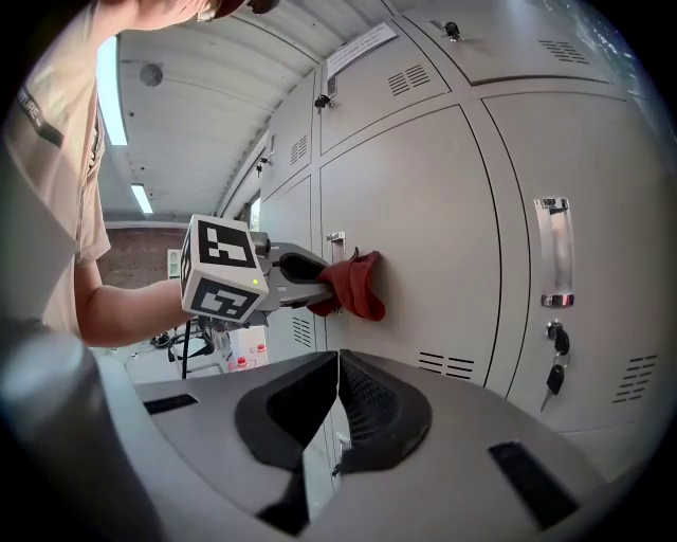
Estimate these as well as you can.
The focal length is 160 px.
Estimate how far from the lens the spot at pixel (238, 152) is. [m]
around 1.713 meters
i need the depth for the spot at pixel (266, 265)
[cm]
around 17.7 centimeters
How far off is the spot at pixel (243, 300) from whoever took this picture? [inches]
around 5.1 inches
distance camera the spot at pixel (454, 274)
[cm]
around 15.3 centimeters
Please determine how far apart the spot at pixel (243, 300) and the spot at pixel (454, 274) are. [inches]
around 8.4 inches
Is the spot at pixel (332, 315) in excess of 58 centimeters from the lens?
no
